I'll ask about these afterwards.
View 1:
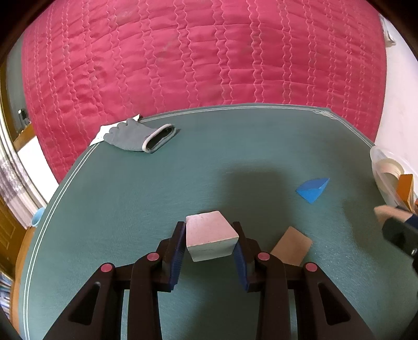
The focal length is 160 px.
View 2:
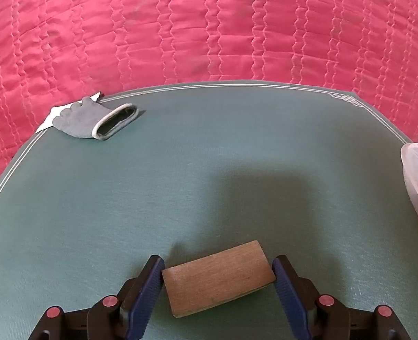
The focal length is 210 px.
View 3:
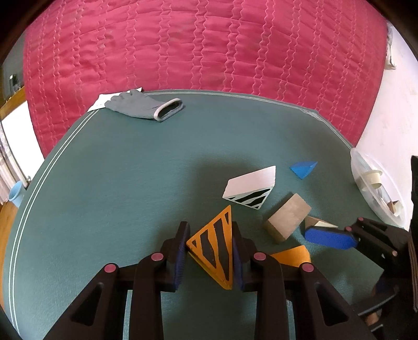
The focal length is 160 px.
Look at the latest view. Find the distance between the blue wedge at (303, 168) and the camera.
~20.0 centimetres

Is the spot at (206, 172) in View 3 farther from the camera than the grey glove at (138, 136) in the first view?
No

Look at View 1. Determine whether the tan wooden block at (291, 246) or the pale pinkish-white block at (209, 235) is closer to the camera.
The pale pinkish-white block

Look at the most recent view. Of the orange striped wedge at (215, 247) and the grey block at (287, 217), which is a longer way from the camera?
The grey block

